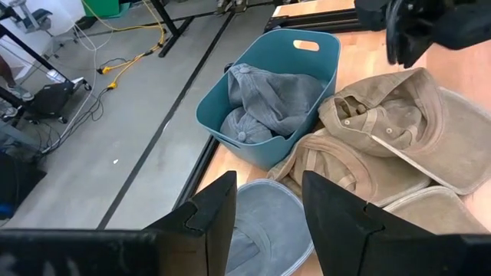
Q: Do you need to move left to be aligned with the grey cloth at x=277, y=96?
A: no
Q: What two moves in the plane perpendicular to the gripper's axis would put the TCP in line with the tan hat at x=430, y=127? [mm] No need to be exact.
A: right by 277 and down by 58
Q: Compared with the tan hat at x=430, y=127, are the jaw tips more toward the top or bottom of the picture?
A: bottom
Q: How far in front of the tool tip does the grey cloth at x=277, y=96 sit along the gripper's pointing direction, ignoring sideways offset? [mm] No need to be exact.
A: 328
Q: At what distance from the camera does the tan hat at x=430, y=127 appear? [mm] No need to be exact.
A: 387
